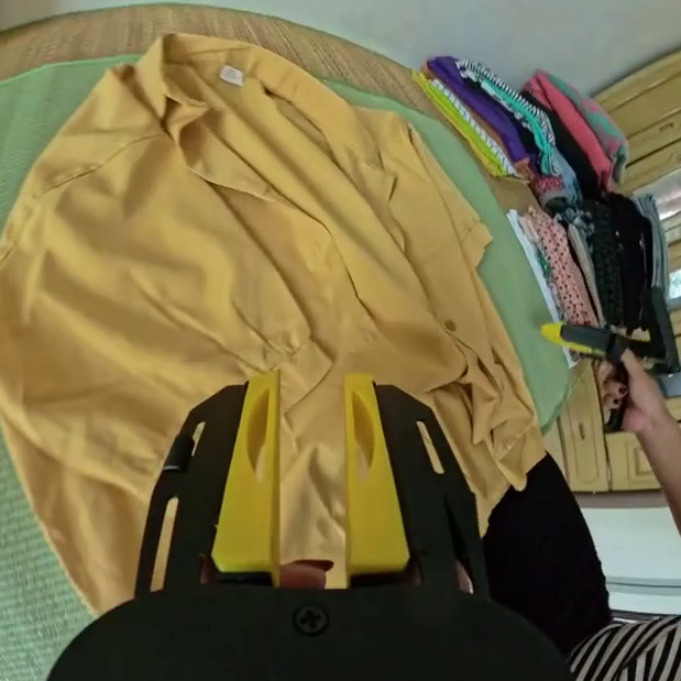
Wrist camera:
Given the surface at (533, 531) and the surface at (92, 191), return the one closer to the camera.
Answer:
the surface at (92, 191)
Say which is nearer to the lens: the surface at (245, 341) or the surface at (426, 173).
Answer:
the surface at (245, 341)
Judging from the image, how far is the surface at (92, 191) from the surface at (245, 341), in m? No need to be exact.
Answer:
0.16 m
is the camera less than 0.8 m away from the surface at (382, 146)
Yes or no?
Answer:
yes
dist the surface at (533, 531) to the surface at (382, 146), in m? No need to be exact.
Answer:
0.49 m
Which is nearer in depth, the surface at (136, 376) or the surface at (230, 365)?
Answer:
the surface at (136, 376)
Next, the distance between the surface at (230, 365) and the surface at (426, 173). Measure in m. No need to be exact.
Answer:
0.38 m
